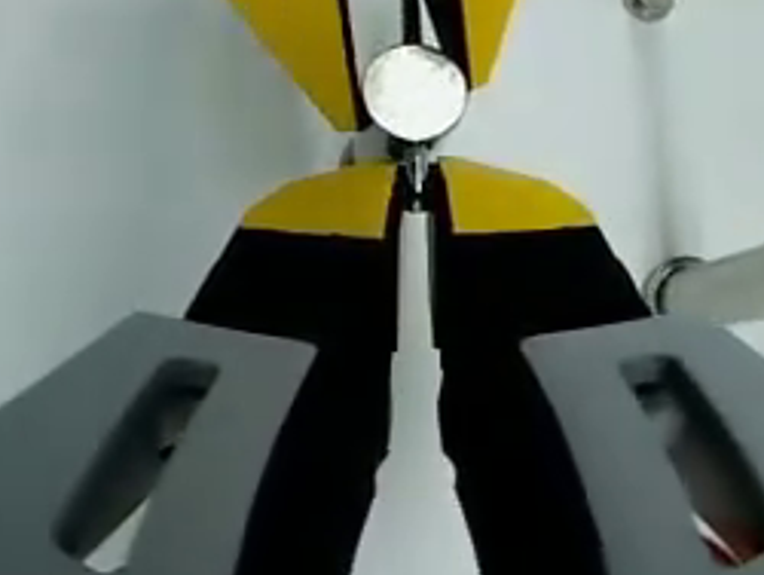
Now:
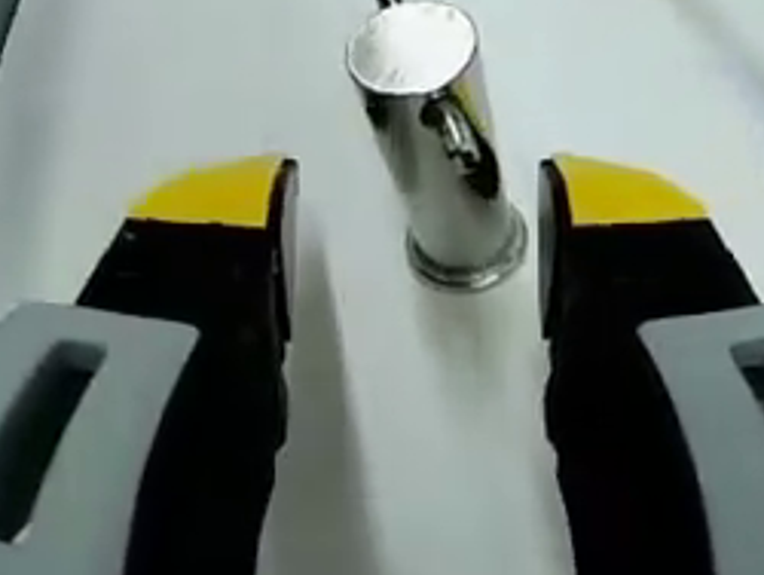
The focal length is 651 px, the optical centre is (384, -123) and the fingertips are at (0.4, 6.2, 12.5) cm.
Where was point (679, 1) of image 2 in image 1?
[640, 37]
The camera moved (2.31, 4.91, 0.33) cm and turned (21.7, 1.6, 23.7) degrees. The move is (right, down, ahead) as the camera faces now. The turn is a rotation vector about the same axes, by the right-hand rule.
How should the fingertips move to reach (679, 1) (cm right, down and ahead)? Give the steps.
Same point in image 1: (640, 37)
Lens distortion: large, but it has little effect on this depth
With the camera's turn undone = (640, 37) rotated by (-21.7, -1.6, -23.7) degrees = (758, 187)
Parallax in y = 187 − 1 = 186 px
Pixels from centre = 187 − (-123) = 310 px
Depth = (focal length × move down − pixels from centre × move ahead) ÷ parallax = (651 × 4.91 − 310 × 0.33) ÷ 186 = (3196.41 − 102.3) ÷ 186 = 3094.11 ÷ 186 = 16.6 cm
Right of the camera ≈ 8.3 cm
Down from the camera ≈ 3.5 cm
From the fingertips = (right, down, depth) − fingertips = (8.3, 3.5, 16.6) − (0.4, 6.2, 12.5) = (7.9, -2.7, 4.1) cm
Would closing now pinch that exact spot? no
